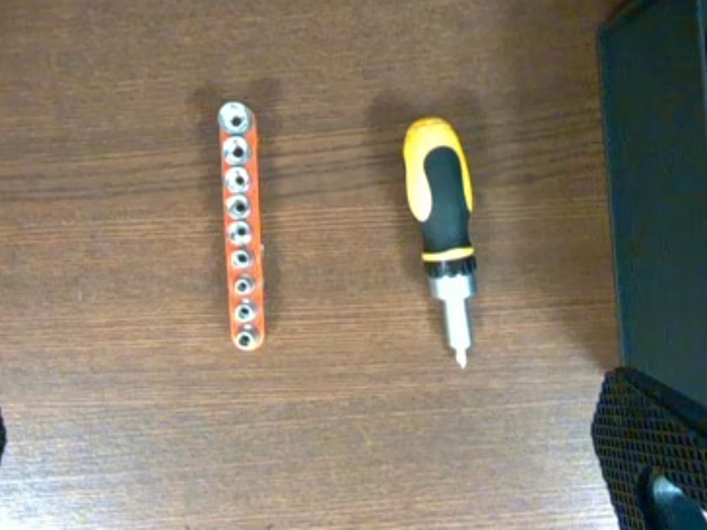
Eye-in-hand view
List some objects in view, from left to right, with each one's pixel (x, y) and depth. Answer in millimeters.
- orange strip with holes: [245, 311]; 307 mm
- yellow and black screwdriver: [439, 193]; 290 mm

